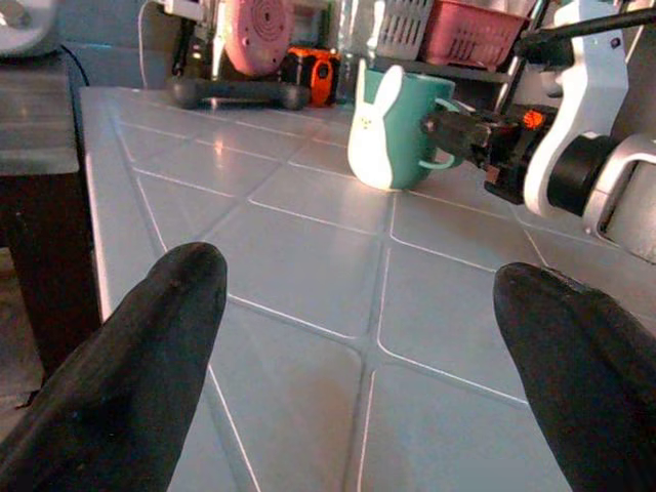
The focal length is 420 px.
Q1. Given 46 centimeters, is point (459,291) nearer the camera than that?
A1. Yes

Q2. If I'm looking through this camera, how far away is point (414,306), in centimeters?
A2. 21.4 centimeters

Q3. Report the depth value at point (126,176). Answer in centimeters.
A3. 31.7 centimeters

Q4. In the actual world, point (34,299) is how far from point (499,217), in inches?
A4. 17.5 inches

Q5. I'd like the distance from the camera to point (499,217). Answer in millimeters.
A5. 349 millimeters

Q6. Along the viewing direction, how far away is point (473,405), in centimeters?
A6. 16.1 centimeters

